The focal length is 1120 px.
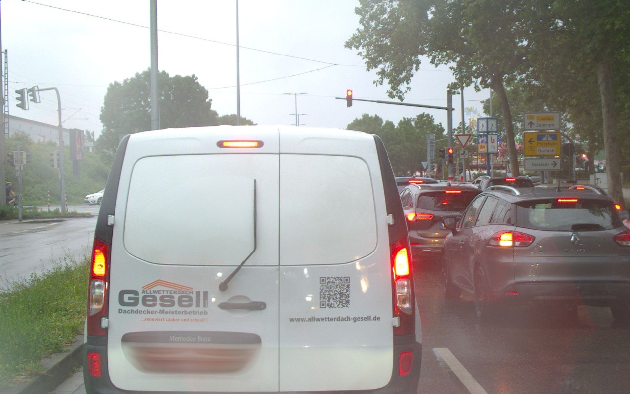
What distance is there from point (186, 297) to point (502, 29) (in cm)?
3022

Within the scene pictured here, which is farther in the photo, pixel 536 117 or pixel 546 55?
pixel 536 117

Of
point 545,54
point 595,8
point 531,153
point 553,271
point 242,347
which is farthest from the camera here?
point 531,153

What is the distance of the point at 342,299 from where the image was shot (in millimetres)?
5489

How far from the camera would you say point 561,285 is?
11317 millimetres

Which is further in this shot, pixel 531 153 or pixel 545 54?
pixel 531 153

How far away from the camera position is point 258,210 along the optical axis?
18.0 feet

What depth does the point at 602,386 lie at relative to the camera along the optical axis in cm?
1134

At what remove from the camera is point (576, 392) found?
11.3 m

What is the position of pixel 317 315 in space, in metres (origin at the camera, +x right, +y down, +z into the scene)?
(0.02, 0.59, 5.48)

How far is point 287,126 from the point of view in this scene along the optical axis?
5.49 m

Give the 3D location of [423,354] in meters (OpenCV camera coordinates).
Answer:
(0.55, 0.79, 5.57)

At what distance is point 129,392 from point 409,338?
1392mm

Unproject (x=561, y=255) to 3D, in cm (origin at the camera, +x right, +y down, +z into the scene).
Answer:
(251, 63, 1135)

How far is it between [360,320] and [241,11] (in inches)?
63.1

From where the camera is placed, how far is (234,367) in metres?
5.45

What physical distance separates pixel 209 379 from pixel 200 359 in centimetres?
11

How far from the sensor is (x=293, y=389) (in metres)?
5.47

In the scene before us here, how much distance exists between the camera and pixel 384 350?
216 inches

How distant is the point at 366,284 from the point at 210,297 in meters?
0.76

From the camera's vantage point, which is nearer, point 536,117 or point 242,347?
point 242,347

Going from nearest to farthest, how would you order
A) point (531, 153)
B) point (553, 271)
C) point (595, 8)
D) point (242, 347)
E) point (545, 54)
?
point (242, 347), point (553, 271), point (595, 8), point (545, 54), point (531, 153)

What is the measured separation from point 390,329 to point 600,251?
20.8 feet
